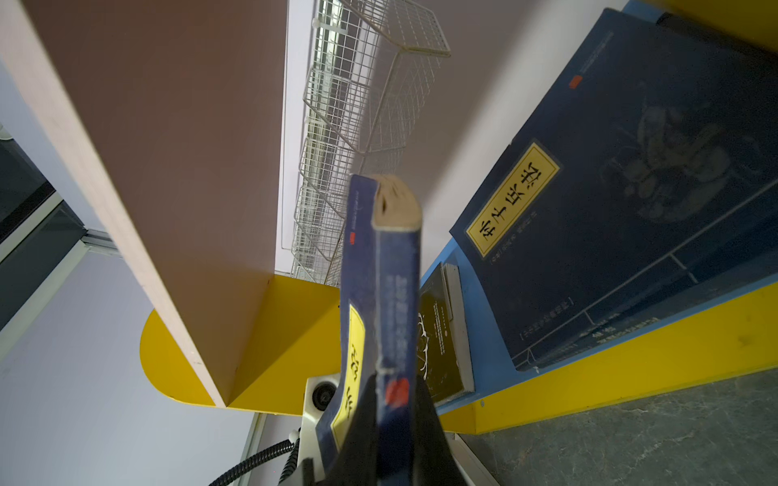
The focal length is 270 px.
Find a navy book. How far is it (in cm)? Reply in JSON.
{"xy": [617, 221], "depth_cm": 14.6}
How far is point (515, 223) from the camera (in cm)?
21.3
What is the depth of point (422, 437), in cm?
6.5
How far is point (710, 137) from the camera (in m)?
0.12
